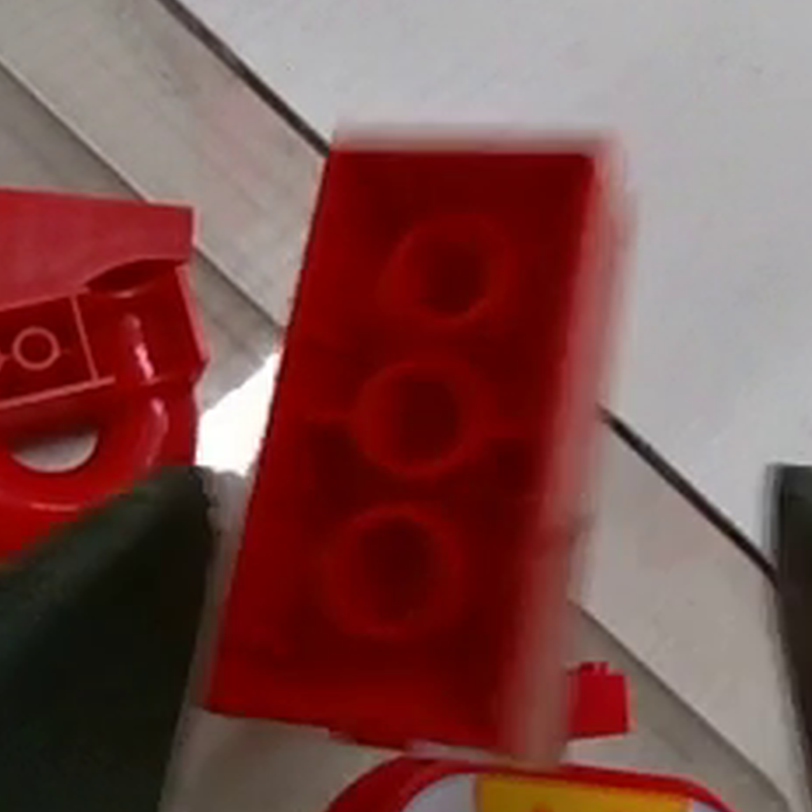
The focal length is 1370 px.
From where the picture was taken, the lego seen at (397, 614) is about 5 in away.
